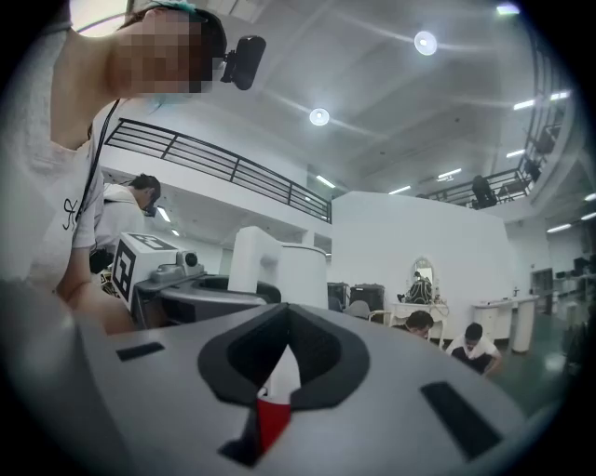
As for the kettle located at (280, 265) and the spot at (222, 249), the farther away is the spot at (222, 249).
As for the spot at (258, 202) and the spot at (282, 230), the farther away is the spot at (282, 230).
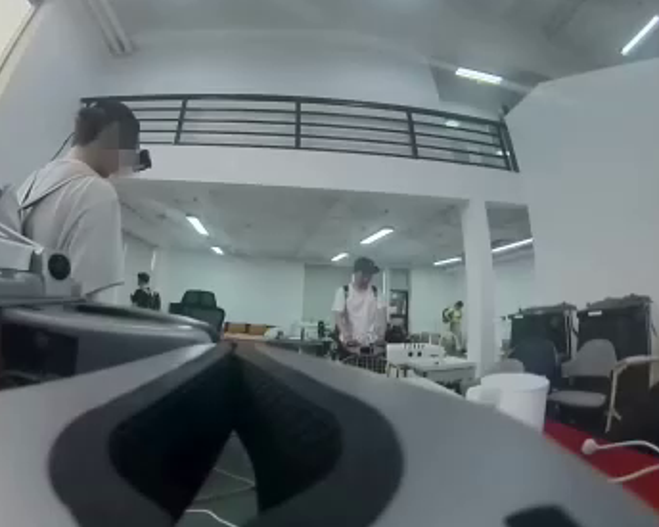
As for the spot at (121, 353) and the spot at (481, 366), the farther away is the spot at (481, 366).
